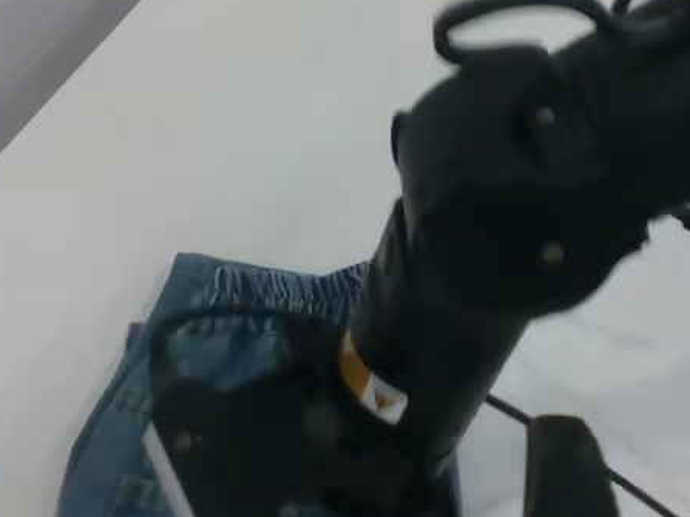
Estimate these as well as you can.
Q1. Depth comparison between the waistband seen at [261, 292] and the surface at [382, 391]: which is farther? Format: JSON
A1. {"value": "waistband seen at [261, 292]"}

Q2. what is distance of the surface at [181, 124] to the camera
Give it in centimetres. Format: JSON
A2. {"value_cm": 74.3}

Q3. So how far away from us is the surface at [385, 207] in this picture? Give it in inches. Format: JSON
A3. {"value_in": 27.6}

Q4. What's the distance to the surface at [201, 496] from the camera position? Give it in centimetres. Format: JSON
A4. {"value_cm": 35.9}

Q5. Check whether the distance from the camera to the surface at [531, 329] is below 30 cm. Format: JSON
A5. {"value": false}

